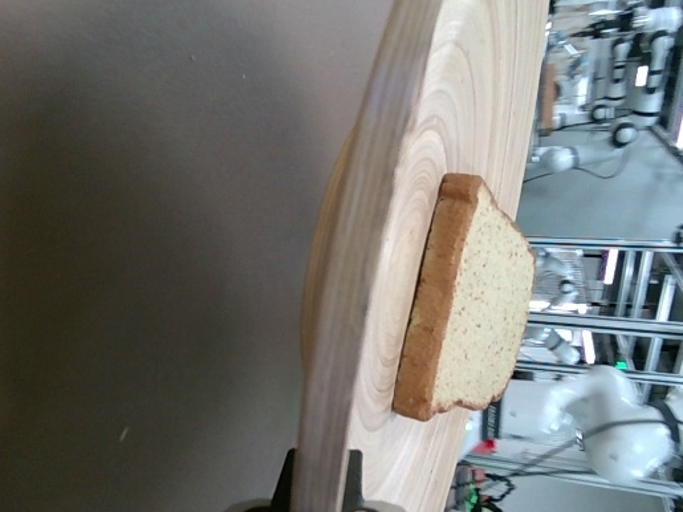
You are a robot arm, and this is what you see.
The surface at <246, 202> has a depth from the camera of twenty-nine centimetres.
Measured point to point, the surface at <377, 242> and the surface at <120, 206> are fourteen centimetres apart.
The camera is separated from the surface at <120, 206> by twenty centimetres.
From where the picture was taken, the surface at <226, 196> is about twenty-seven centimetres away.
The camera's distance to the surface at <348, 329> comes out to nine centimetres.
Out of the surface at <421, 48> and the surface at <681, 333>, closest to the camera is the surface at <421, 48>.
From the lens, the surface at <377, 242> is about nine centimetres away.
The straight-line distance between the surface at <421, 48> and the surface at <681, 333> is one hundred sixty-eight centimetres.
